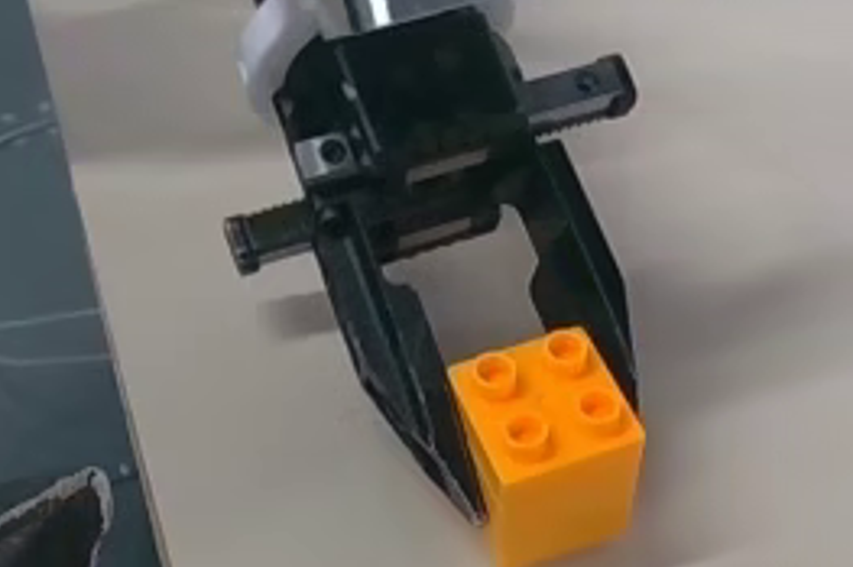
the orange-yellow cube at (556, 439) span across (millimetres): 34
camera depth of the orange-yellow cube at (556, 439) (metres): 0.251
